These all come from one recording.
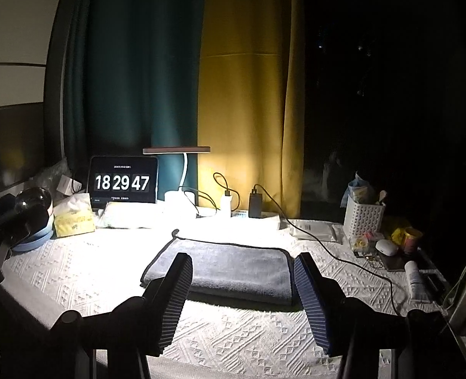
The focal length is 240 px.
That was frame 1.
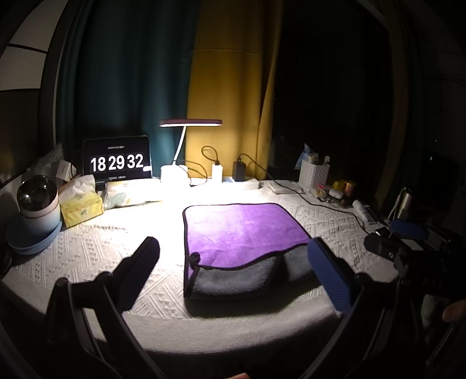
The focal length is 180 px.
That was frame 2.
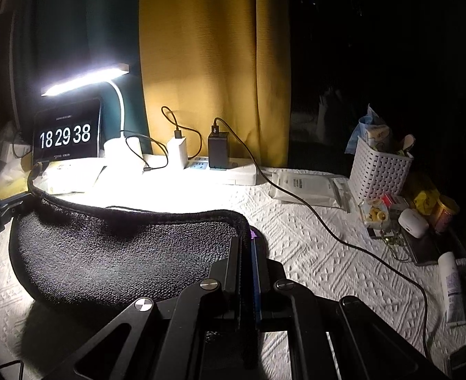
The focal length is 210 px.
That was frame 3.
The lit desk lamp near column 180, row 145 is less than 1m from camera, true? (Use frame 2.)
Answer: yes
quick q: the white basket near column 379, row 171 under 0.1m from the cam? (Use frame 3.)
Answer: no
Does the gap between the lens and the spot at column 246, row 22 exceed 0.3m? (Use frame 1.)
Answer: yes
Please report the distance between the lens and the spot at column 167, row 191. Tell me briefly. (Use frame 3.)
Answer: Looking through the camera, the spot at column 167, row 191 is about 0.398m away.
